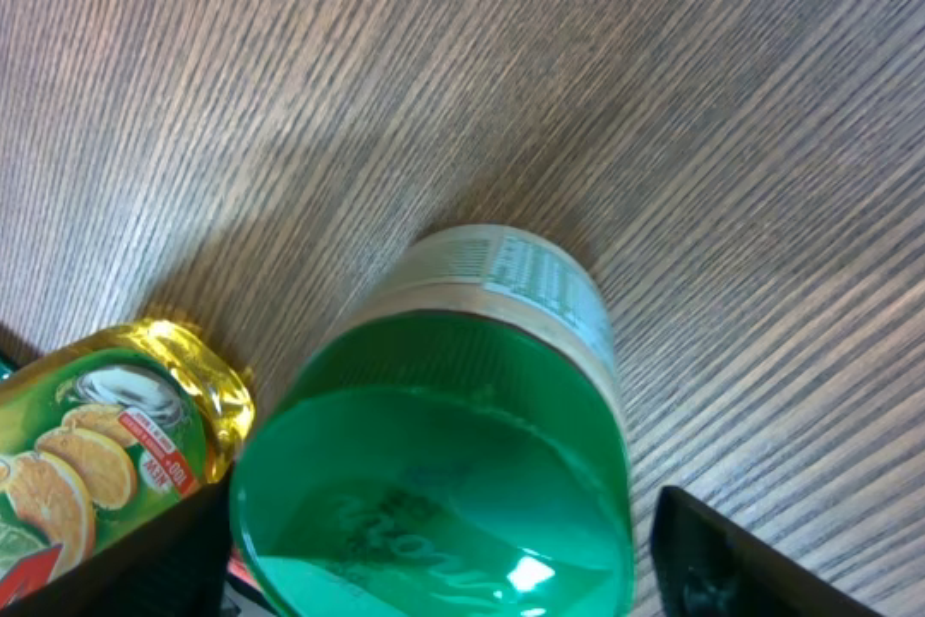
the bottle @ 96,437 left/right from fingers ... Left 9.0 centimetres
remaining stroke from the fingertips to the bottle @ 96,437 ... 4.3 centimetres
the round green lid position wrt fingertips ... Left 0.1 centimetres, up 1.8 centimetres, back 1.3 centimetres
